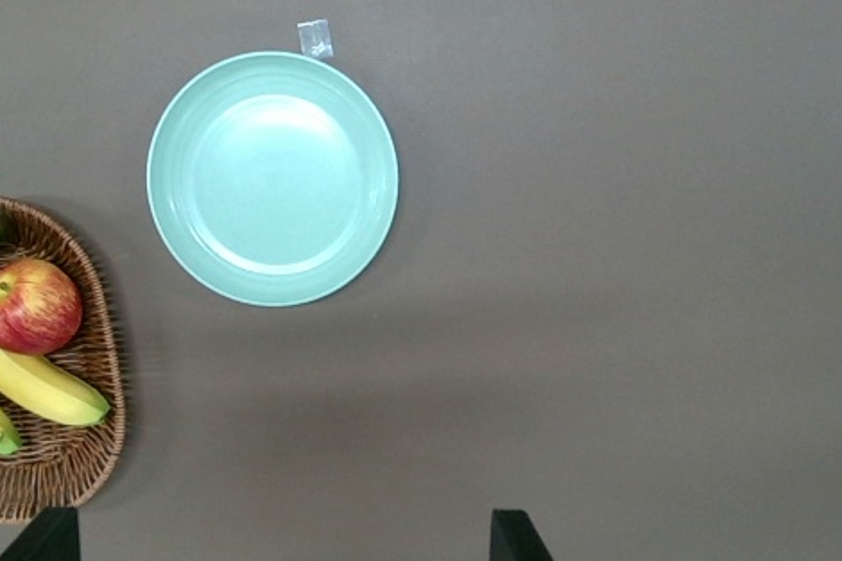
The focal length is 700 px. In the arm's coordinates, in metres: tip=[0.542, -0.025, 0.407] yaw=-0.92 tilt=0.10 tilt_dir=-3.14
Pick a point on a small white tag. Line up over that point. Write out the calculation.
Small white tag: at (314, 40)
Going straight down, the gripper lands at: (348, 255)
Gap right in the image ≈ -0.024 m
Gap up in the image ≈ 0.168 m
Image right, in the arm's axes = (cos(yaw), sin(yaw)) = (cos(-0.92), sin(-0.92)) = (0.606, -0.796)
Image up, in the arm's axes = (-sin(yaw), cos(yaw)) = (0.796, 0.606)
Move = gap right * image right + gap up * image up = -0.024 * (0.606, -0.796) + 0.168 * (0.796, 0.606) = (0.119, 0.121) m
Target = tip + move = (0.542, -0.025) + (0.119, 0.121) = (0.661, 0.096) m
Distance to move = sqrt(0.119^2 + 0.121^2) = 0.170 m
Already lined up (within 0.02 m)? 0.170 >= 0.02, so no
